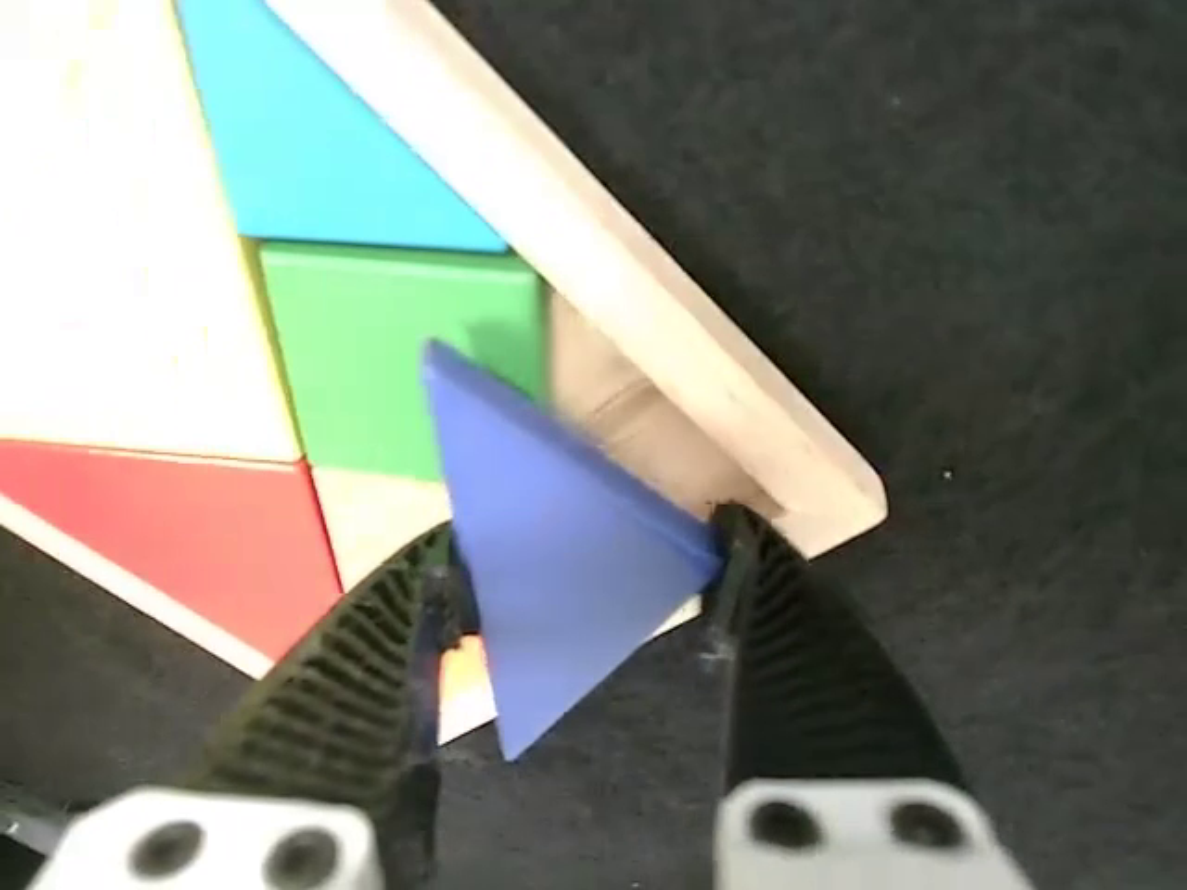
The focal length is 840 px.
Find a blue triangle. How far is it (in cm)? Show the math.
Pixel: (579, 557)
Endpoints: (462, 553), (676, 507)
Size in the image = sqrt((676 - 462)^2 + (553 - 507)^2) = 219 px
Actual size: about 3.1 cm
Depth = focal length * actual size / size in the image = 840 * 3.1 / 219 = 11.9 cm
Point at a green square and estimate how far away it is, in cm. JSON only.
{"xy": [357, 310], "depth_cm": 11.4}
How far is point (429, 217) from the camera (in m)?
0.106
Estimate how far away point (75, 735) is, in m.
0.195
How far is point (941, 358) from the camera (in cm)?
11.3
